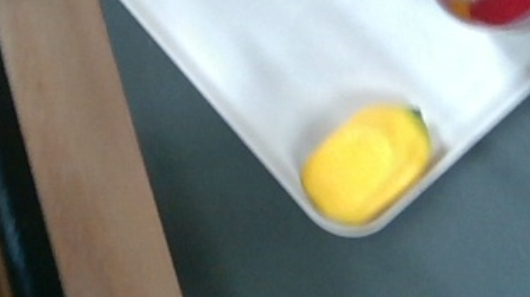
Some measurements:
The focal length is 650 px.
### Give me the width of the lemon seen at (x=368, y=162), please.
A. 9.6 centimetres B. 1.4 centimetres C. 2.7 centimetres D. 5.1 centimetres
D

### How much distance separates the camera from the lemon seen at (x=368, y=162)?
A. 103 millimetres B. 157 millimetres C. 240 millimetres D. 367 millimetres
D

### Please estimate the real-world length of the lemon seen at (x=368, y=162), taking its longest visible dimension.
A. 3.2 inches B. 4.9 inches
A

